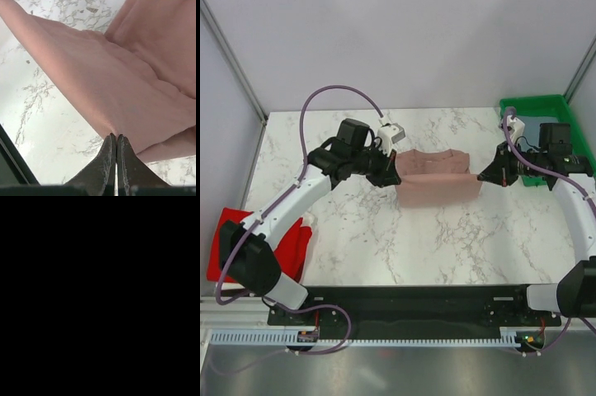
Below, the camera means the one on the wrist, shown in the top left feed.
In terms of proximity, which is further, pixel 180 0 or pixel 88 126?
pixel 88 126

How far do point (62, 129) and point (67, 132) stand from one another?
1.4cm

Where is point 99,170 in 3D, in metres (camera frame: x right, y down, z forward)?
(0.001, 0.028, 0.092)

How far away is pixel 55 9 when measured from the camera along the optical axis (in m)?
0.486

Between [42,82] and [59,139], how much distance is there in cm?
11.6

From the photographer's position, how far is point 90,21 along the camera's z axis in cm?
43.7

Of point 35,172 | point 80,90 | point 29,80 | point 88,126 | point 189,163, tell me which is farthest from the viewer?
point 29,80

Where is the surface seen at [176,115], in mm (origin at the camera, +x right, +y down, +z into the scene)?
(92, 21, 275)

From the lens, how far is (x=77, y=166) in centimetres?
40.9

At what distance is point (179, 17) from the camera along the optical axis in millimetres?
345

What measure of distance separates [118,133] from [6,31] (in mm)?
481

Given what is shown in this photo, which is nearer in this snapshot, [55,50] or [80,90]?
[80,90]

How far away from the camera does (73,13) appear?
46.0cm

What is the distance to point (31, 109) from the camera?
1.575 feet

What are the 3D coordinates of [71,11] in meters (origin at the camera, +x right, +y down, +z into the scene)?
(-0.050, -0.162, 0.463)

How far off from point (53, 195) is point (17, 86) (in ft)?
1.644

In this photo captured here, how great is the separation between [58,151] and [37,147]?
5.0cm

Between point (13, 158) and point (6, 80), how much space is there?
0.537 feet

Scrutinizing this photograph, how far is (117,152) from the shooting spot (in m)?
0.118

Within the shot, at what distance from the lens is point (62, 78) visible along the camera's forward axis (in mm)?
186

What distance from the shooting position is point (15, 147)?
1.609 feet

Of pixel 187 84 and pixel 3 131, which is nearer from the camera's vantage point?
pixel 187 84

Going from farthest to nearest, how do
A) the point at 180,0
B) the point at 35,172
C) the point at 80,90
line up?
the point at 35,172
the point at 180,0
the point at 80,90
